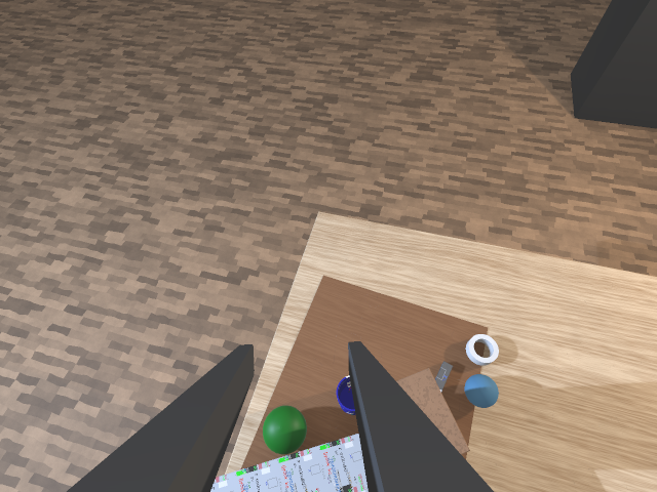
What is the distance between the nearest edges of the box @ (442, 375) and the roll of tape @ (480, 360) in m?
0.036 m
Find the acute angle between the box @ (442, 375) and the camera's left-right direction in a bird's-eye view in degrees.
58°
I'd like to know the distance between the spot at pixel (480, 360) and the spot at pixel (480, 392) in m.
0.064 m
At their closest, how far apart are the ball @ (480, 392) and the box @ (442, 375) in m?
0.027 m
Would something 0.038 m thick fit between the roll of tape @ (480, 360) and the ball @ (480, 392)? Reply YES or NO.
NO
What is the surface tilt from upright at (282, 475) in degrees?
90°
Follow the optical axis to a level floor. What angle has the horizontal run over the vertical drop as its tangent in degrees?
31°
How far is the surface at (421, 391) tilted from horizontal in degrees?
0°
